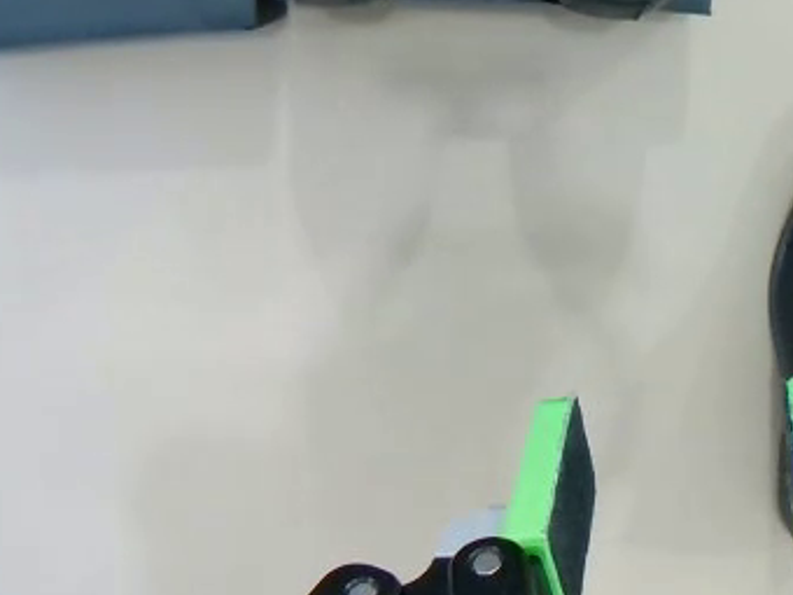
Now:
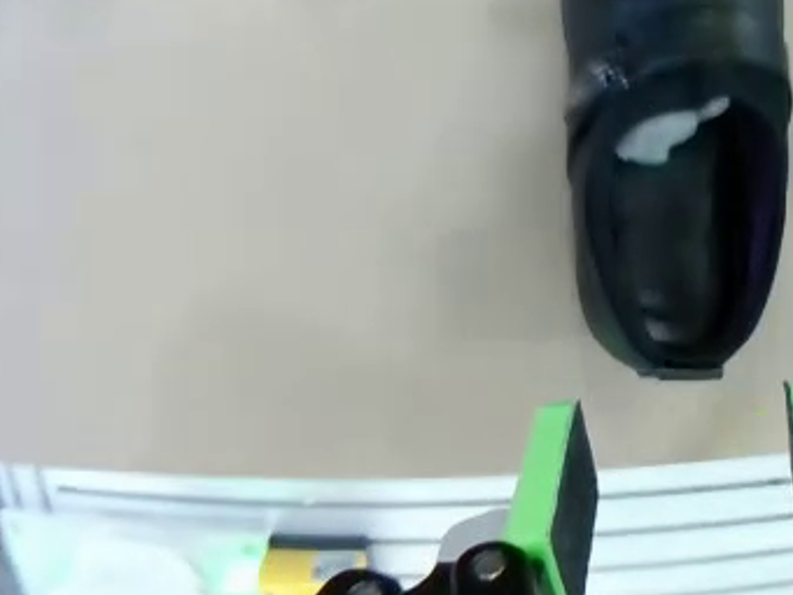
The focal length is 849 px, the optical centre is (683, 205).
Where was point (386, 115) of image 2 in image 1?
[635, 397]
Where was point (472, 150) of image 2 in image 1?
[700, 421]
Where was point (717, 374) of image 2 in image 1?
out of view
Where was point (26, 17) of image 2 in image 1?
[299, 303]
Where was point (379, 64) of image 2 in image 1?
[630, 359]
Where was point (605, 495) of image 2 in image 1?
out of view
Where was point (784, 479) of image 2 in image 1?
out of view
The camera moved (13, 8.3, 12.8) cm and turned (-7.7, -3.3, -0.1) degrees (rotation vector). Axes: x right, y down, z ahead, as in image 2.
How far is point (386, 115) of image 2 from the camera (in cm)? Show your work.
In image 1: (635, 397)
Lens distortion: too large to triangulate
Estimated depth ≈ 35.4 cm
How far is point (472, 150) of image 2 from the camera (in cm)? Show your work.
In image 1: (700, 421)
Lens distortion: small
With the camera's turn undone = (700, 421) rotated by (7.7, 3.3, 0.1) degrees = (748, 303)
Disparity in x = 748 − 472 = 276 px
Pixels from centre = 748 − 683 = 65 px
Depth = (focal length × move right − pixels from centre × move ahead) / disparity = (849 × 13 − 65 × 12.8) / 276 = (11037 − 832) / 276 = 10205 / 276 = 37.0 cm
